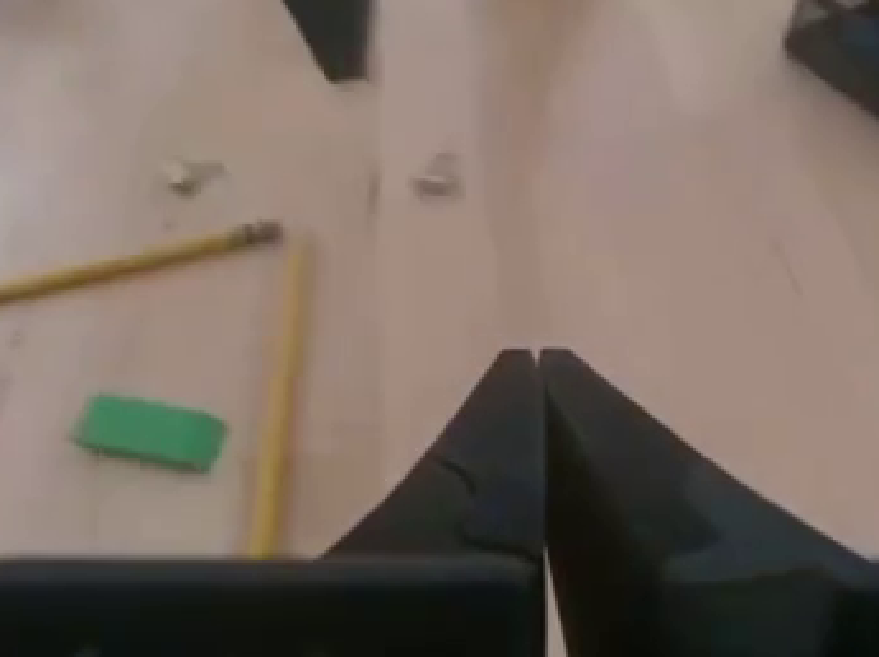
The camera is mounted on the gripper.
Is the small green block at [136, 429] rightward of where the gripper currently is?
Nope
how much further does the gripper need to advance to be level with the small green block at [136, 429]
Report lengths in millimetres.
151
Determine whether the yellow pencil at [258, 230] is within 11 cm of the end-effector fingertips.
Nope
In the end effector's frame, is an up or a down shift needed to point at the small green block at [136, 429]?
down
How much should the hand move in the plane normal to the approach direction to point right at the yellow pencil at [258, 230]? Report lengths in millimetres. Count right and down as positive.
[-97, 55]
